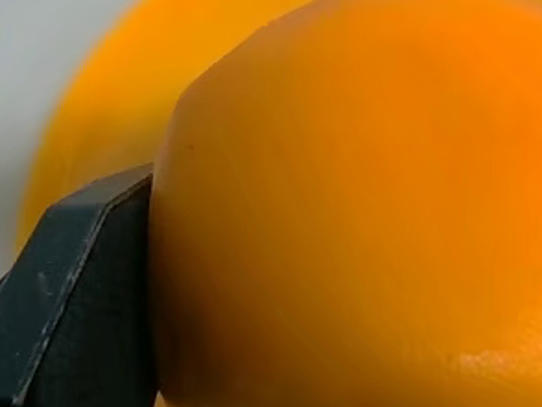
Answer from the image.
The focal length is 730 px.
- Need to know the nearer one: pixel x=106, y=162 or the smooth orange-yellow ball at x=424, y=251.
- Should be the smooth orange-yellow ball at x=424, y=251.
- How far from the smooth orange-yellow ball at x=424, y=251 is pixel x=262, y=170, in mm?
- I'd say 19 mm.
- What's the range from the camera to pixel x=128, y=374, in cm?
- Somewhere near 8.3 cm.
